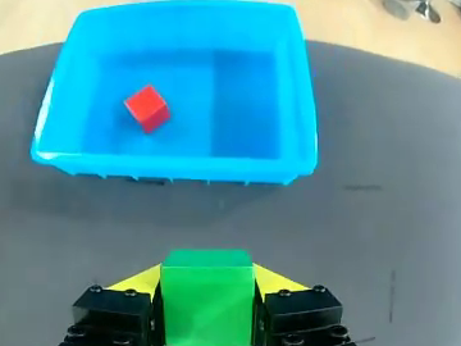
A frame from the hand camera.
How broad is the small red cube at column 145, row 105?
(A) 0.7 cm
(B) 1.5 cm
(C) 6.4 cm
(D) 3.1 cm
D

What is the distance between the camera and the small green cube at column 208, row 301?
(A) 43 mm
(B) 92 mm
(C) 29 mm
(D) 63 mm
B

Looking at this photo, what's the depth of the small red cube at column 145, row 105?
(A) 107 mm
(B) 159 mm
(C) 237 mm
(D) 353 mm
C

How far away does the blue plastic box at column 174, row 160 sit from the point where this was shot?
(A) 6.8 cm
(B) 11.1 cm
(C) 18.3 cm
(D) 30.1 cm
C

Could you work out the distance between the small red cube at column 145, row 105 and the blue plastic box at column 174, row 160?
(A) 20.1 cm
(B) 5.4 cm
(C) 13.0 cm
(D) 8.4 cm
D

